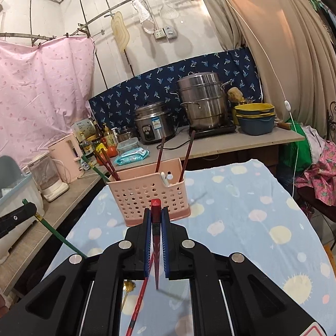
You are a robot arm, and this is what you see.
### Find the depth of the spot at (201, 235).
13 inches.

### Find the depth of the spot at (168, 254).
3 inches.

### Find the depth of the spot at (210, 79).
30 inches.

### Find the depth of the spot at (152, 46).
43 inches.

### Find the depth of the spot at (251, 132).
30 inches.

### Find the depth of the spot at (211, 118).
34 inches.

